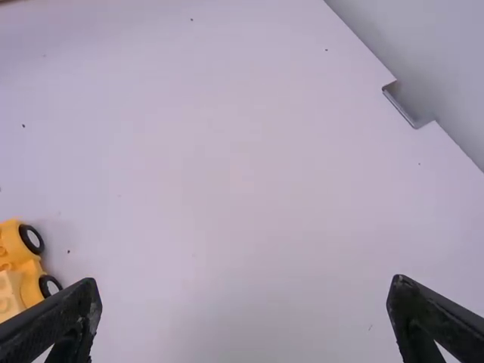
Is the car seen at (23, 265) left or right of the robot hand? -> Left
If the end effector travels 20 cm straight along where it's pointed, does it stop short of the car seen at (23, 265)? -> No
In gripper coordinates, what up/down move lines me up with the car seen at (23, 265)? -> Down by 8.3 cm
